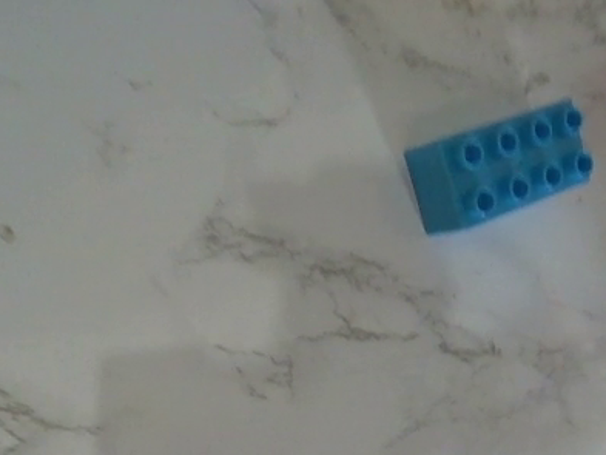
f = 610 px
1. How wide is the blue lego at (500, 167), so I know how far to open the claw? Roughly is fine.
29 mm
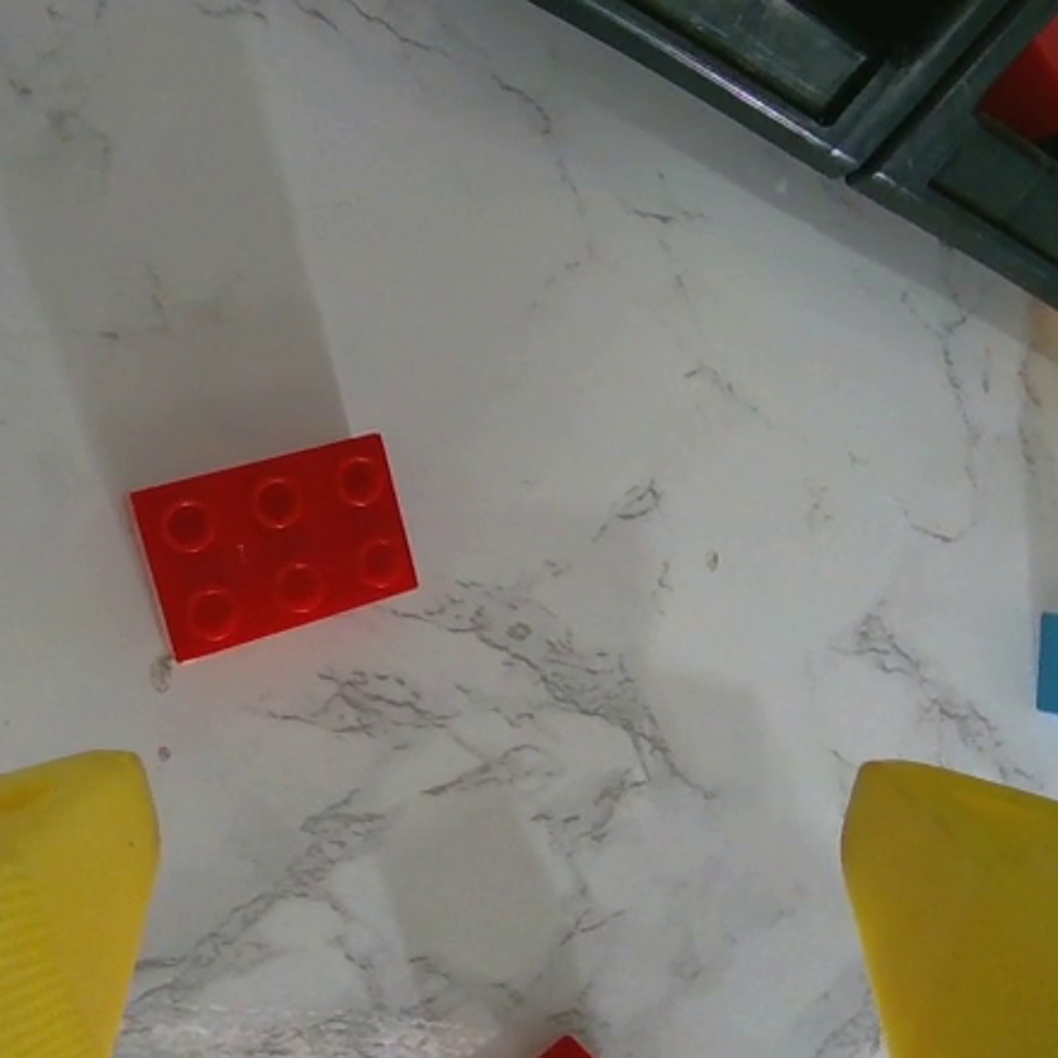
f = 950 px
2. How wide is the red six-stud lego at (273, 541), so I know how far to open the claw? Roughly is fine.
31 mm
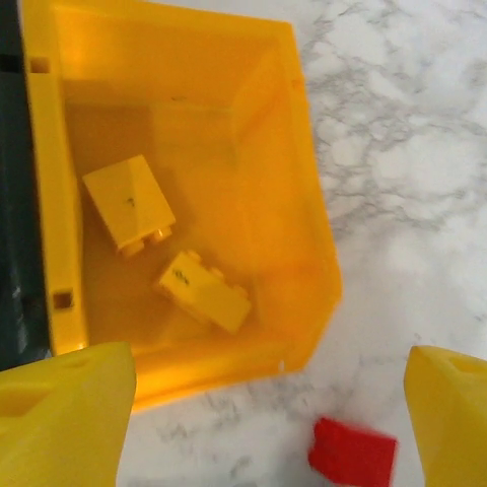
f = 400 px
3. How wide is the squarish yellow brick at (128, 203), so I know how far to open the claw? Roughly is fine.
32 mm
